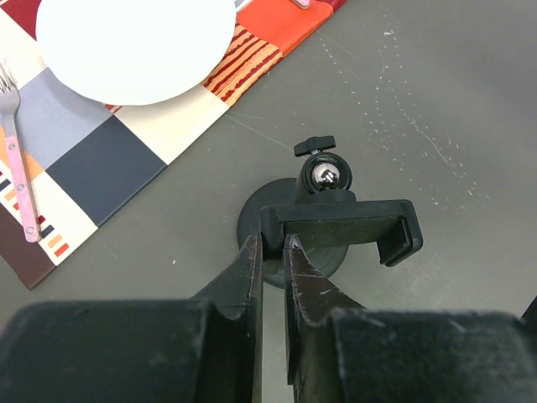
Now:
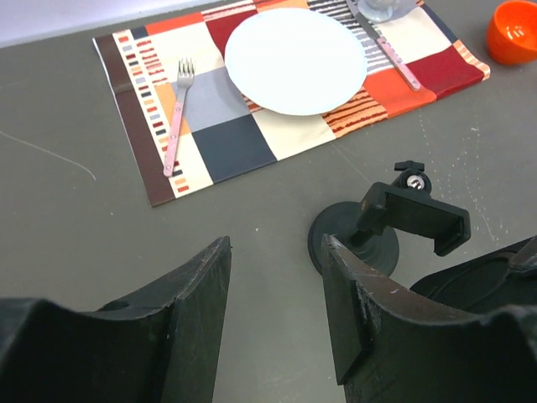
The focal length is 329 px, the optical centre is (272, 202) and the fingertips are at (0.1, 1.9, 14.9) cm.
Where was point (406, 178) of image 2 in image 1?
[311, 171]
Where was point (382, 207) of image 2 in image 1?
[279, 244]
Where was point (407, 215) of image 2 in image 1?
[325, 234]
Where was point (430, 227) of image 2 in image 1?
[364, 235]
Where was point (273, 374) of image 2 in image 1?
out of view
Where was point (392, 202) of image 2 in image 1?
[295, 229]
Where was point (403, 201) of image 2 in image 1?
[310, 224]
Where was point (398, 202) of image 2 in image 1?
[304, 227]
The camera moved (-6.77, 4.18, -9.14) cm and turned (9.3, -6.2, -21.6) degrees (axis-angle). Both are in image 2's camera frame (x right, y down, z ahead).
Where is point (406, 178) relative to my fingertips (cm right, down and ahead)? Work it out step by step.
In image 1: (311, 171)
Lens distortion: small
Without the rotation = (311, 171) rotated by (-9.3, 6.2, 21.6) degrees = (346, 247)
Shift in y = 247 - 178 = 69 px
Pixels from centre = 247 - 202 = 45 px
Depth = (focal length * move down - pixels from centre * move ahead) / shift = (329 * 4.18 - 45 * (-9.14)) / 69 = (1375.22 - (-411.3)) / 69 = 1786.52 / 69 = 25.9 cm
Right of the camera = (x - centre x) * depth / focal length = (406 - 272) * 25.9 / 329 = 10.5 cm
Down from the camera = (y - centre y) * depth / focal length = (178 - 202) * 25.9 / 329 = -1.9 cm
Offset = (right, down, depth) - fingertips = (10.5, -1.9, 25.9) - (0.1, 1.9, 14.9) = (10.4, -3.8, 11.0) cm
Is that point where the fingertips would close? no
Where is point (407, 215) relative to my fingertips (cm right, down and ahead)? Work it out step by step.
In image 1: (325, 234)
Lens distortion: small
Without the rotation = (325, 234) rotated by (-9.3, 6.2, 21.6) degrees = (337, 315)
Shift in y = 315 - 215 = 100 px
Pixels from centre = 315 - 202 = 113 px
Depth = (focal length * move down - pixels from centre * move ahead) / shift = (329 * 4.18 - 113 * (-9.14)) / 100 = (1375.22 - (-1032.82)) / 100 = 2408.04 / 100 = 24.1 cm
Right of the camera = (x - centre x) * depth / focal length = (407 - 272) * 24.1 / 329 = 9.9 cm
Down from the camera = (y - centre y) * depth / focal length = (215 - 202) * 24.1 / 329 = 1.0 cm
Offset = (right, down, depth) - fingertips = (9.9, 1.0, 24.1) - (0.1, 1.9, 14.9) = (9.8, -0.9, 9.2) cm
Is that point where the fingertips would close? no
